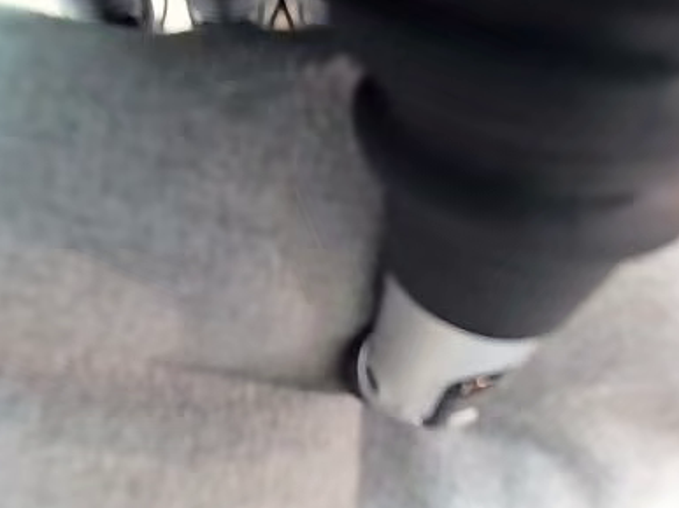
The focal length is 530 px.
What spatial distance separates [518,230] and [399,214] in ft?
0.056

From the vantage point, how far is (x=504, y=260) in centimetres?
7.7

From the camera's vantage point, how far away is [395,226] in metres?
0.083

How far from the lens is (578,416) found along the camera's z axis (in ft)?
0.402

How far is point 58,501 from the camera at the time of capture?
0.315 ft

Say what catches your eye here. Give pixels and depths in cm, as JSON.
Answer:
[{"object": "grey cloth", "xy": [32, 324], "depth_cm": 9.7}]

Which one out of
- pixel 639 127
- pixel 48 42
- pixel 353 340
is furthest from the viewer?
pixel 353 340

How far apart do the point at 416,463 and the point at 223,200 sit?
0.072 meters

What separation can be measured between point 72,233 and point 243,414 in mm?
50

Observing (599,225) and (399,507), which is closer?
(599,225)

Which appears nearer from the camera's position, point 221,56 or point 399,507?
point 221,56

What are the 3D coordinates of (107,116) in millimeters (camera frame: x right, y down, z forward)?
(-44, -26, 97)

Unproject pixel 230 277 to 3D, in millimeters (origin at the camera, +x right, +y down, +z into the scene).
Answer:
(-21, 5, 103)

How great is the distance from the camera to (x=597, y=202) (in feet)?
0.237

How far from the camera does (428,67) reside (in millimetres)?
60

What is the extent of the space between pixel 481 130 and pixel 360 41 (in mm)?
18

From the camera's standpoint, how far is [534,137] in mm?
62

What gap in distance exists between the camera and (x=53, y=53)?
9.4 centimetres
